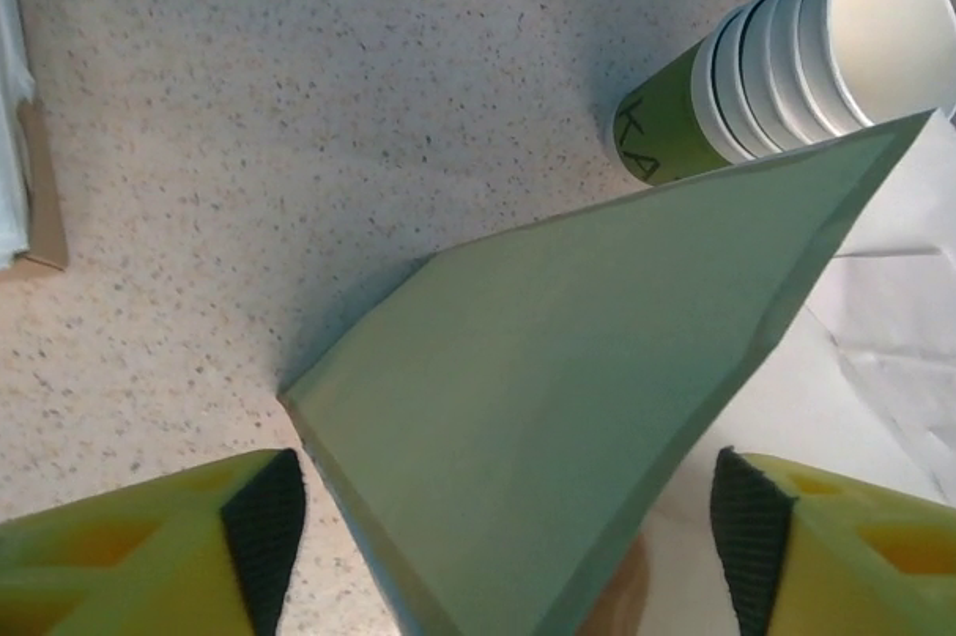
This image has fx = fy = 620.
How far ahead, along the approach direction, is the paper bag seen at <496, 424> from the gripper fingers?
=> About 2cm
